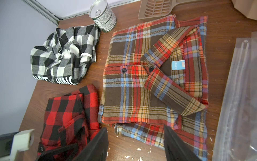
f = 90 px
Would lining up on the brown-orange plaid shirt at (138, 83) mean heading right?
yes

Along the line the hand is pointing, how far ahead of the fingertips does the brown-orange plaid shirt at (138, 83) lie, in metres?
about 0.139 m

